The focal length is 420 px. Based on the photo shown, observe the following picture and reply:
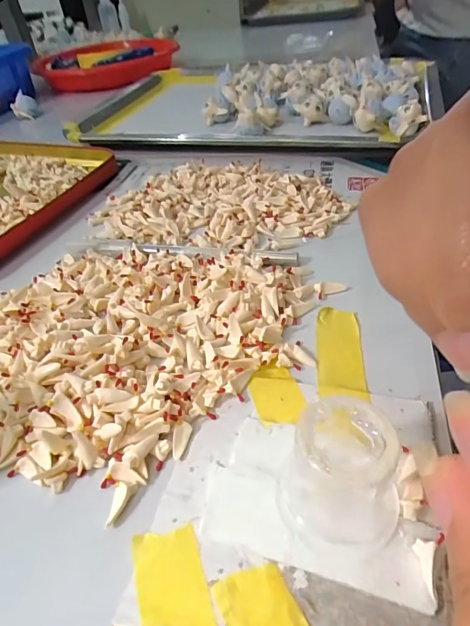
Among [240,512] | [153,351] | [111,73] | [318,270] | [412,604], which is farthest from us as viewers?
[111,73]

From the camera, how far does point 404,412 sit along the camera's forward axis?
162 mm

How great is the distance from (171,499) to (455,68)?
1334mm

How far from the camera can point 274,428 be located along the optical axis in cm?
15.8

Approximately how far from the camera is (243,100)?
0.42 meters

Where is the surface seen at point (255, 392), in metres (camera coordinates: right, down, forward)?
(0.009, 0.033, 0.174)

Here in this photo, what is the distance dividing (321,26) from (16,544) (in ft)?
3.37

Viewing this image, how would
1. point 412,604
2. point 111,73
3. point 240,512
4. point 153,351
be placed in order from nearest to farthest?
point 412,604, point 240,512, point 153,351, point 111,73

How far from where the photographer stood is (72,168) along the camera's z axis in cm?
36.9

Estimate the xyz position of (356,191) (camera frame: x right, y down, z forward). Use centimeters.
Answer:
(8.8, -8.8, 30.5)

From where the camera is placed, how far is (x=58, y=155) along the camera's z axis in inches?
15.78

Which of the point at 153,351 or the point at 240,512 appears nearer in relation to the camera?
the point at 240,512

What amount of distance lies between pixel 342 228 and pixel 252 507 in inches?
7.44

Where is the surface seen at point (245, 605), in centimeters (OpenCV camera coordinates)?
(0.3, 8.2, 11.8)

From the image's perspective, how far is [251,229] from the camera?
26.4 centimetres

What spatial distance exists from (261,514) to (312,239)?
17.3cm

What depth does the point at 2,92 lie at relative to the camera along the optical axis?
1.732 feet

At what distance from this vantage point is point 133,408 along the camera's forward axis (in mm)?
164

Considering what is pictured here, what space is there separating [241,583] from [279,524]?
0.77 inches

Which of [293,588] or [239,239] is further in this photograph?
[239,239]

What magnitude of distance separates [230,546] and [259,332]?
0.292 feet

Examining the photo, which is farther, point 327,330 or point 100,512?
point 327,330

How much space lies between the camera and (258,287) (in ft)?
0.71
